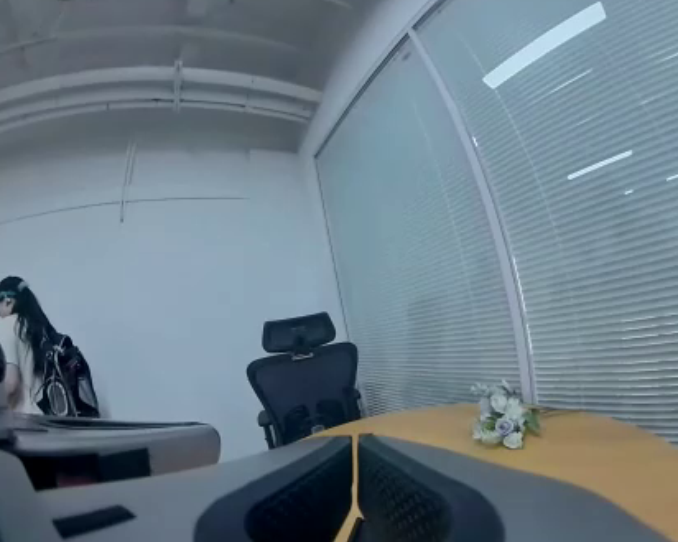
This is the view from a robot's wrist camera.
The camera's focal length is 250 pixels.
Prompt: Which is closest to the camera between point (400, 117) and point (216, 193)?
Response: point (400, 117)

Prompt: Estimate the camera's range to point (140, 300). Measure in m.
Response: 1.26 meters

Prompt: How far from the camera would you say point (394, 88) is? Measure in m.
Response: 1.11 meters

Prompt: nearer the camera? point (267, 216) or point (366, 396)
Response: point (366, 396)

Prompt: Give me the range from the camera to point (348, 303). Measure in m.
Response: 1.55 meters

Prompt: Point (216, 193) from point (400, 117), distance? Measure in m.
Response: 1.29 meters

